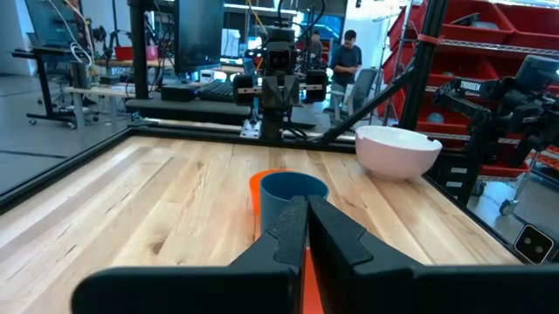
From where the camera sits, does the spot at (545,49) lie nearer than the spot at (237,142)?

nope

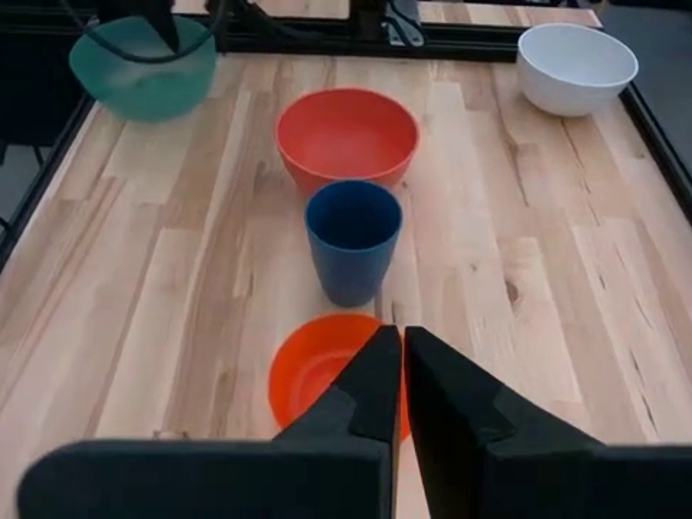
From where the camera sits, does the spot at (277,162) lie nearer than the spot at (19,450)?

nope

